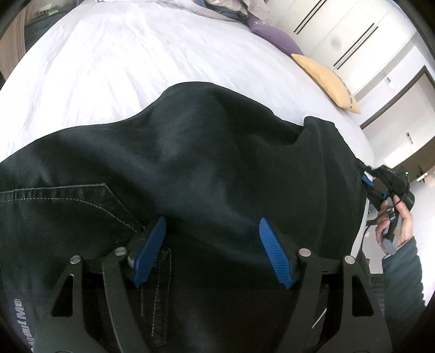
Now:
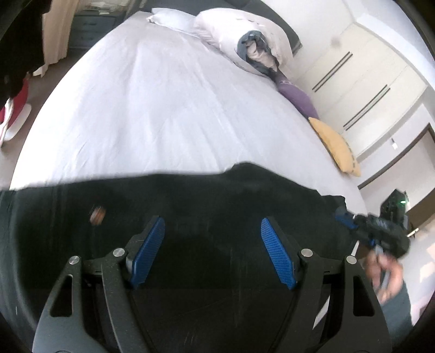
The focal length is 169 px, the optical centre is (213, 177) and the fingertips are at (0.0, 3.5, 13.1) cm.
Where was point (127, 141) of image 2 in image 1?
[36, 116]
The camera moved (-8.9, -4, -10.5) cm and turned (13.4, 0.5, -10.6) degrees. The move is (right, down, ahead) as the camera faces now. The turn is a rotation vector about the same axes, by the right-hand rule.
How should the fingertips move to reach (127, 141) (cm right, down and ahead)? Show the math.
Match in image 1: (36, 116)
Lens distortion: too large to triangulate
Depth by eye ≈ 24.1 cm
Right of the camera ≈ -13.9 cm
Down from the camera ≈ -5.8 cm
From the fingertips = (right, down, depth) - fingertips = (-13.9, -5.8, 24.1) - (0.0, 3.5, 13.1) = (-13.9, -9.3, 11.0) cm
Would closing now pinch that exact spot? no
